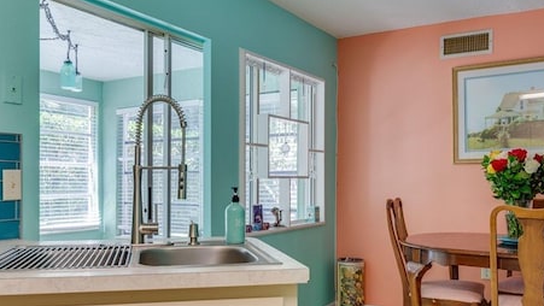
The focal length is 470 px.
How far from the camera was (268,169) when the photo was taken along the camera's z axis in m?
3.48

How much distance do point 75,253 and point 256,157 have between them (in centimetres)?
195

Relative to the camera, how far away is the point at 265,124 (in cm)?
346

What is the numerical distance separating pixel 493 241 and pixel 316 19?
233 cm

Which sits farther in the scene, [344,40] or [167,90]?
[344,40]

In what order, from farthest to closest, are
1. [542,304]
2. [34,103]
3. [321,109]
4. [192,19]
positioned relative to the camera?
[321,109]
[192,19]
[542,304]
[34,103]

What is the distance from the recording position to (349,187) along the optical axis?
14.3 ft

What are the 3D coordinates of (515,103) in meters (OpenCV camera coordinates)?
(1.89, -0.39, 3.72)

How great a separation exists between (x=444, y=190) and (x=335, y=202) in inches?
38.1

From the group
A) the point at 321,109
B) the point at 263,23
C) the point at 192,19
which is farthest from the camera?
the point at 321,109

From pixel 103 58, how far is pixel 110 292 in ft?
11.7

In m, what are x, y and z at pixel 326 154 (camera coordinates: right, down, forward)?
(0.48, 0.02, 4.24)

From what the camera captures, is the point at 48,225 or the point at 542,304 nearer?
the point at 542,304

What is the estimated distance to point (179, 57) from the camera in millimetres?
2992

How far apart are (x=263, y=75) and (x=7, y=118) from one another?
2049 millimetres

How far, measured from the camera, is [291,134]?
3846 millimetres

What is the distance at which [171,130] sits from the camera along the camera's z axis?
2.95 m

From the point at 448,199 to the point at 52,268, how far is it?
11.0 feet

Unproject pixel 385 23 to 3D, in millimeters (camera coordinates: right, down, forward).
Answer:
(949, -1083, 4035)

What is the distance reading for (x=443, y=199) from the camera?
12.9 feet

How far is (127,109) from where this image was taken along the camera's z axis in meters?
5.25

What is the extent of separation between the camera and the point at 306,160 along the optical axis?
398 cm

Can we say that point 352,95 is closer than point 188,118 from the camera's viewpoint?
No
